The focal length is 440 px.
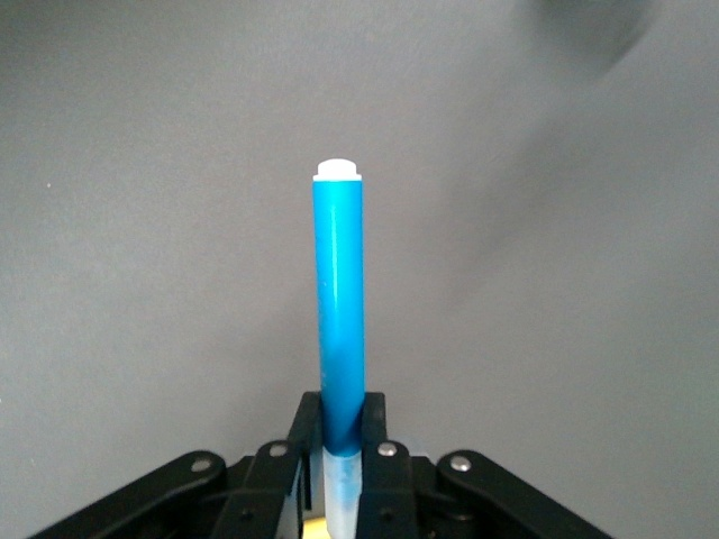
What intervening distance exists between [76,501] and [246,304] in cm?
21.6

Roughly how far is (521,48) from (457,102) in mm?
59

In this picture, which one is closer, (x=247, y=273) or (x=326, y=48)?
(x=326, y=48)

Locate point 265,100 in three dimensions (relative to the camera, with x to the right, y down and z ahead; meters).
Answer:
(-0.067, -0.117, 0.298)

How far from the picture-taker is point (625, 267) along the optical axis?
1.173ft

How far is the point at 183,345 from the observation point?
32.9cm

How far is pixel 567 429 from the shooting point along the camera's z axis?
0.386 m

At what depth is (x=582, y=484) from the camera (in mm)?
401

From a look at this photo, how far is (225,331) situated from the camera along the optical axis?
330 mm

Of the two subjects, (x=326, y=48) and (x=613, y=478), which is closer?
(x=326, y=48)

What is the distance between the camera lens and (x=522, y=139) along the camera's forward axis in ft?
1.063

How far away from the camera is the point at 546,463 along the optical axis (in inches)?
15.39

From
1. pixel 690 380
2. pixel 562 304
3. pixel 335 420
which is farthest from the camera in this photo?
pixel 690 380

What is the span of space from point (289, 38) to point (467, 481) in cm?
28.9

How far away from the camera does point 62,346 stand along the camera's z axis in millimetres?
318

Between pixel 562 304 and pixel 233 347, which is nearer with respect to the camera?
pixel 233 347

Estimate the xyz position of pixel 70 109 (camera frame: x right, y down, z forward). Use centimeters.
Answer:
(-19.4, -10.7, 28.5)

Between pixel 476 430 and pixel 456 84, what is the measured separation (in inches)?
11.07

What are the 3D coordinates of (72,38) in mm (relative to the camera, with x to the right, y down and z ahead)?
(-186, -149, 276)

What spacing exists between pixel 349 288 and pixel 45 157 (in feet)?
0.895

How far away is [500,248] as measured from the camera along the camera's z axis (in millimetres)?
341

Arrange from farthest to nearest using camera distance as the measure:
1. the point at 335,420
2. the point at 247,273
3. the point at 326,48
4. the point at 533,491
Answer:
the point at 247,273 > the point at 326,48 > the point at 335,420 > the point at 533,491
